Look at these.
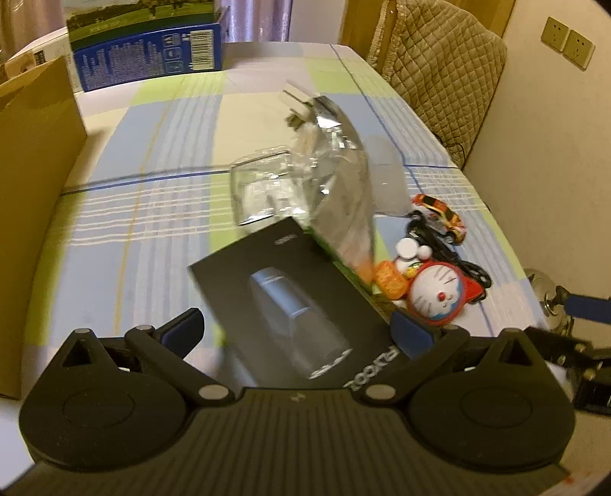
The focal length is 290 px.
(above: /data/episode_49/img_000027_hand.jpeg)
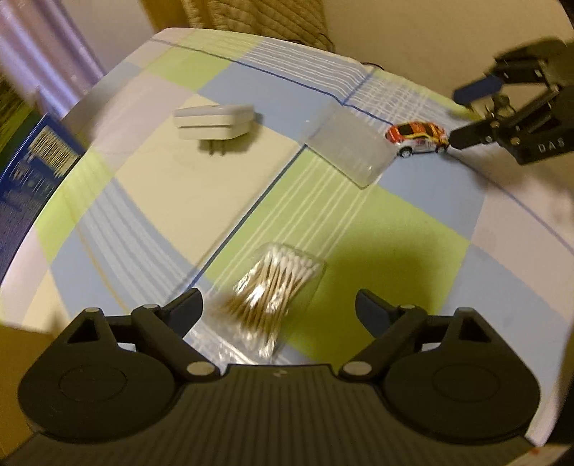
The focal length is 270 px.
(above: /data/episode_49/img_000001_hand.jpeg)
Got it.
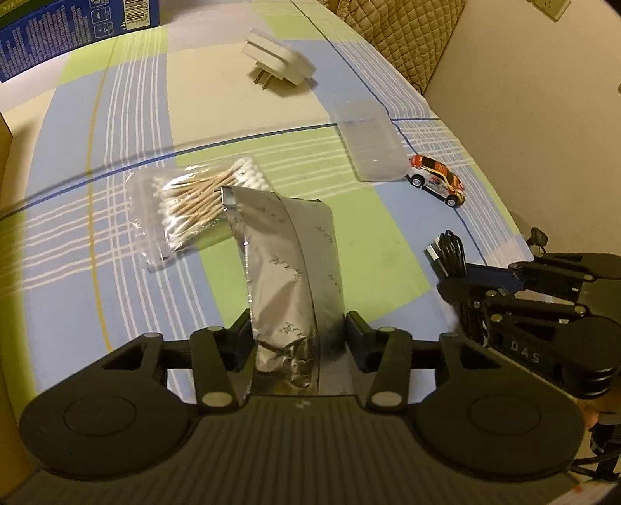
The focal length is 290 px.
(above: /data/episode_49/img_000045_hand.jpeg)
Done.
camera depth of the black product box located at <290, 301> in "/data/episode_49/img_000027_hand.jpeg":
6.1 inches
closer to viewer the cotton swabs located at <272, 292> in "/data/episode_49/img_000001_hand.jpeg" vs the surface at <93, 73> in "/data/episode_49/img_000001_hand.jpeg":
The cotton swabs located at <272, 292> in "/data/episode_49/img_000001_hand.jpeg"
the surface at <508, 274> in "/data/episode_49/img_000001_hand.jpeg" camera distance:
6.6 inches
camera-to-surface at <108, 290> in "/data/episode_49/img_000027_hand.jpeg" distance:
7.5 inches
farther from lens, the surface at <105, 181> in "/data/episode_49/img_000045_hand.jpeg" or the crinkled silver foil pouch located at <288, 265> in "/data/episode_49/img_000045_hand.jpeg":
The surface at <105, 181> in "/data/episode_49/img_000045_hand.jpeg"
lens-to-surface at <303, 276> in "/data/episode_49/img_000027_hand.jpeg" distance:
6.5 inches
